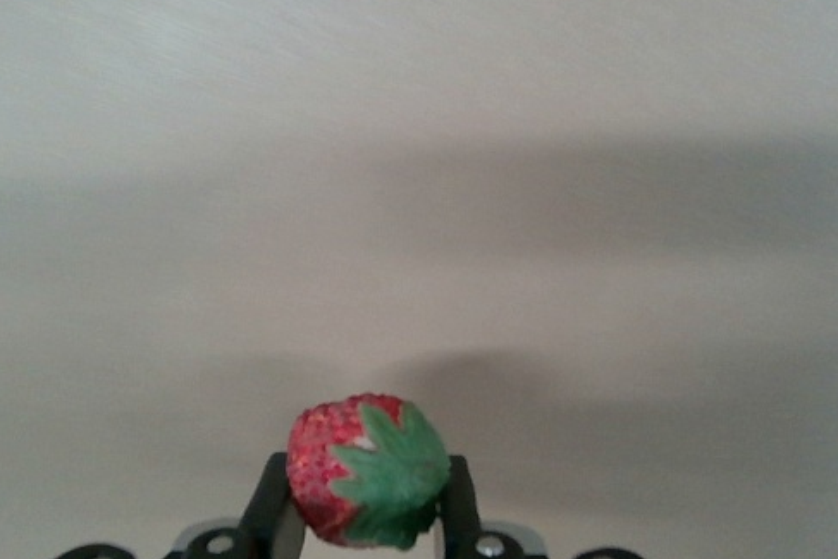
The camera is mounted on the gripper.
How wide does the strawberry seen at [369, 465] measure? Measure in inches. Looks like 1.3in.
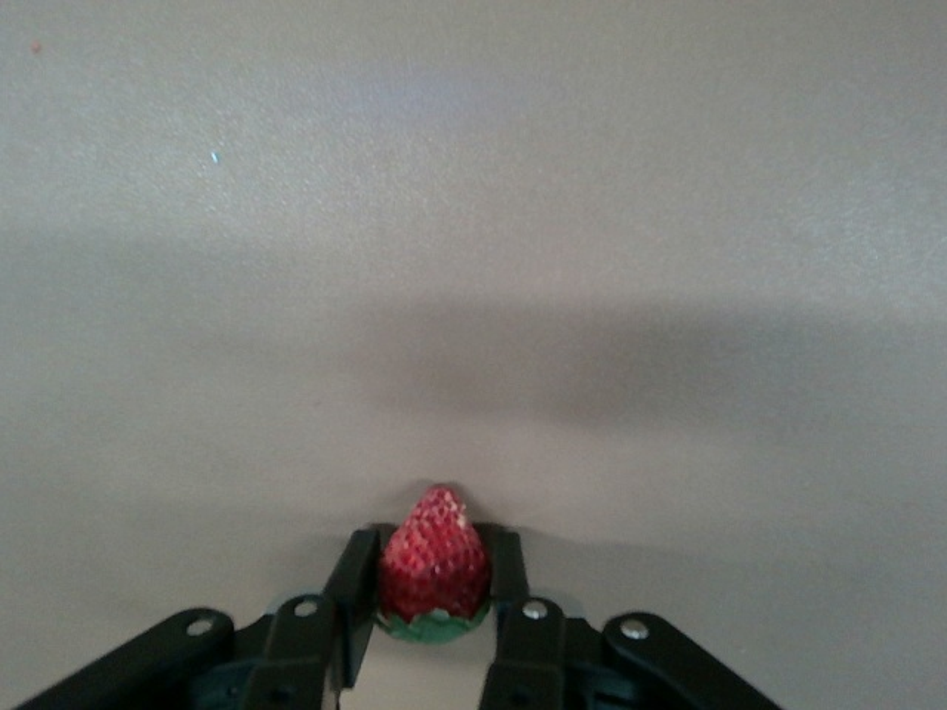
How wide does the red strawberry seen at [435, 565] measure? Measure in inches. Looks like 1.0in.
